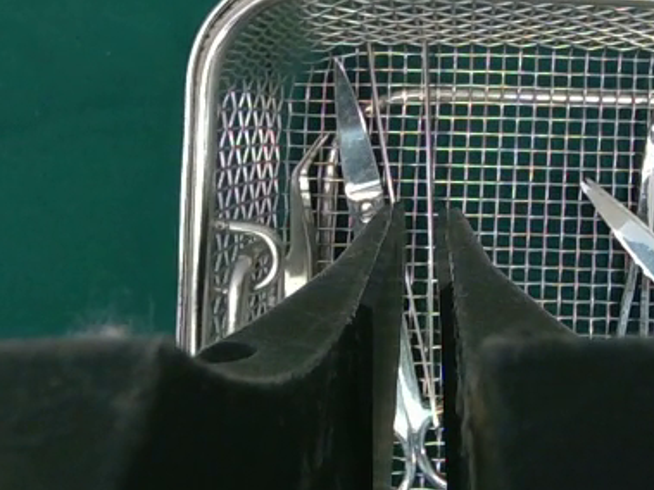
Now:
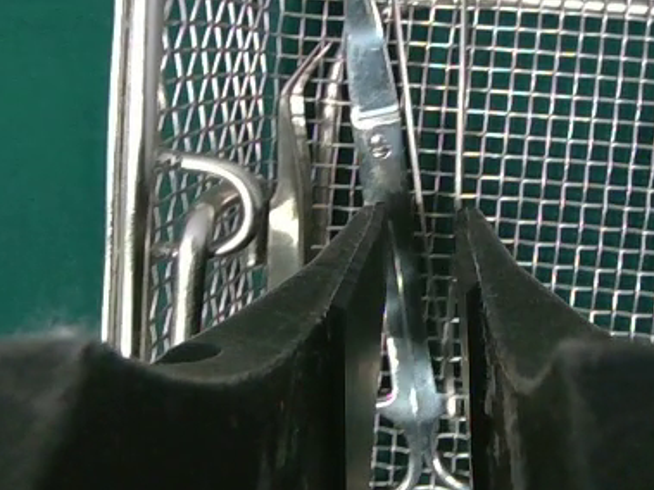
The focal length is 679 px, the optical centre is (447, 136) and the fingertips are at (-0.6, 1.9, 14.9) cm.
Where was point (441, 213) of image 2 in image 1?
[418, 262]
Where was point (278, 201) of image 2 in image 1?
[291, 258]
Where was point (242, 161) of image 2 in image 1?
[265, 226]
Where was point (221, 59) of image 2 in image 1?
[249, 152]
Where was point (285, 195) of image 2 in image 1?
[297, 253]
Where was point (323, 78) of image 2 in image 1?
[323, 161]
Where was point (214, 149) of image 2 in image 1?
[245, 218]
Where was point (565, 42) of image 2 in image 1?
[505, 125]
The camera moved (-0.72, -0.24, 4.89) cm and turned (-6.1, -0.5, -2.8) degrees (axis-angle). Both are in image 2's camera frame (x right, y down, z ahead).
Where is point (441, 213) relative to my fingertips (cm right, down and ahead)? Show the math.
In image 1: (418, 262)
Lens distortion: small
Corrected for the turn = (418, 262) rotated by (6.1, 0.5, 2.8) degrees = (420, 187)
Parallax in y = 187 − 213 = -26 px
Pixels from centre = 187 − 136 = 51 px
Depth = (focal length × move down − pixels from centre × move ahead) / parallax = (679 × (-0.24) − 51 × 4.89) / (-26) = (-162.96 − 249.39) / (-26) = -412.35 / (-26) = 15.9 cm
Right of the camera = (x − centre x) × depth / focal length = (441 − 447) × 15.9 / 679 = -0.1 cm
Down from the camera = (y − centre y) × depth / focal length = (213 − 136) × 15.9 / 679 = 1.8 cm
From the fingertips = (right, down, depth) − fingertips = (-0.1, 1.8, 15.9) − (-0.6, 1.9, 14.9) = (0.5, -0.1, 1.0) cm
Would closing now pinch that exact spot? maybe
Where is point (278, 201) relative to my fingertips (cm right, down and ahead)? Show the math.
In image 1: (291, 258)
Lens distortion: small
Corrected for the turn = (291, 258) rotated by (6.1, 0.5, 2.8) degrees = (295, 177)
Parallax in y = 177 − 201 = -24 px
Pixels from centre = 177 − 136 = 41 px
Depth = (focal length × move down − pixels from centre × move ahead) / parallax = (679 × (-0.24) − 41 × 4.89) / (-24) = (-162.96 − 200.49) / (-24) = -363.45 / (-24) = 15.1 cm
Right of the camera = (x − centre x) × depth / focal length = (278 − 447) × 15.1 / 679 = -3.8 cm
Down from the camera = (y − centre y) × depth / focal length = (201 − 136) × 15.1 / 679 = 1.4 cm
From the fingertips = (right, down, depth) − fingertips = (-3.8, 1.4, 15.1) − (-0.6, 1.9, 14.9) = (-3.2, -0.5, 0.2) cm
Would closing now pinch that exact spot? maybe
